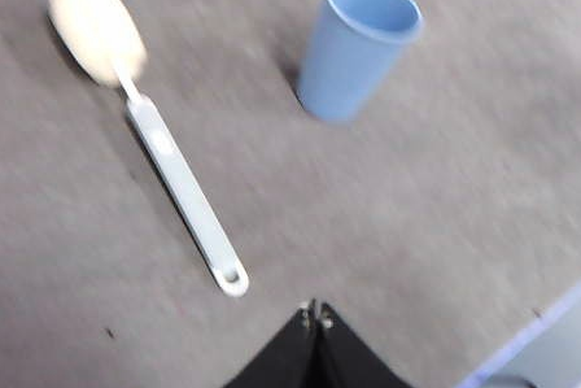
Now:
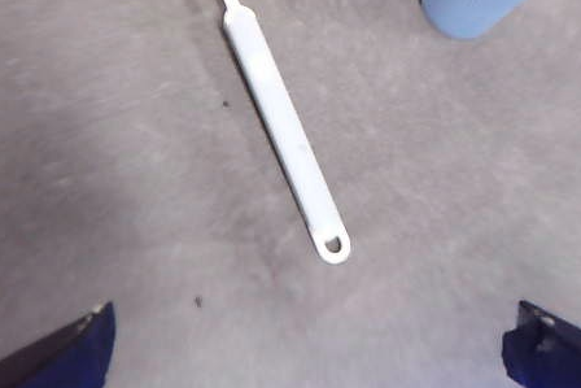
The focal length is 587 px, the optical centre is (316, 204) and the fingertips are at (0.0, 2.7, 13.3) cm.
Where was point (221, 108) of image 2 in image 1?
[127, 178]
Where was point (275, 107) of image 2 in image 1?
[176, 173]
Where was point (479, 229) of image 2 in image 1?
[360, 262]
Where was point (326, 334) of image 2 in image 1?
[229, 353]
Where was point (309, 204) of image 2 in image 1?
[209, 248]
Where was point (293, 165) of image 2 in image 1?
[194, 218]
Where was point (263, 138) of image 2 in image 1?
[166, 199]
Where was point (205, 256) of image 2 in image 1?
[115, 296]
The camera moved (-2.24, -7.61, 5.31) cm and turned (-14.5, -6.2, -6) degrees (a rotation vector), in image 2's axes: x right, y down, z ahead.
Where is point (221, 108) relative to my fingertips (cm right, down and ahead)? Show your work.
In image 1: (127, 178)
Lens distortion: small
Without the rotation = (127, 178) rotated by (14.5, 6.2, 6) degrees = (200, 10)
Parallax in y = 10 - 108 = -98 px
Pixels from centre = 10 - 204 = -194 px
Depth = (focal length · move down - pixels from centre · move ahead) / parallax = (587 · (-7.61) - (-194) · 5.31) / (-98) = (-4467.07 - (-1030.14)) / (-98) = -3436.93 / (-98) = 35.1 cm
Right of the camera = (x - centre x) · depth / focal length = (221 - 316) · 35.1 / 587 = -5.7 cm
Down from the camera = (y - centre y) · depth / focal length = (108 - 204) · 35.1 / 587 = -5.7 cm
Offset = (right, down, depth) - fingertips = (-5.7, -5.7, 35.1) - (0.0, 2.7, 13.3) = (-5.7, -8.4, 21.8) cm
Between the fingers? no
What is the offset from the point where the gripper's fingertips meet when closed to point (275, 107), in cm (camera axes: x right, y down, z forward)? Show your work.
In image 1: (176, 173)
Lens distortion: small
Without the rotation = (176, 173) rotated by (14.5, 6.2, 6) degrees = (249, 9)
Parallax in y = 9 - 107 = -98 px
Pixels from centre = 9 - 204 = -195 px
Depth = (focal length · move down - pixels from centre · move ahead) / parallax = (587 · (-7.61) - (-195) · 5.31) / (-98) = (-4467.07 - (-1035.45)) / (-98) = -3431.62 / (-98) = 35.0 cm
Right of the camera = (x - centre x) · depth / focal length = (275 - 316) · 35.0 / 587 = -2.4 cm
Down from the camera = (y - centre y) · depth / focal length = (107 - 204) · 35.0 / 587 = -5.8 cm
Offset = (right, down, depth) - fingertips = (-2.4, -5.8, 35.0) - (0.0, 2.7, 13.3) = (-2.4, -8.5, 21.7) cm
Between the fingers? no
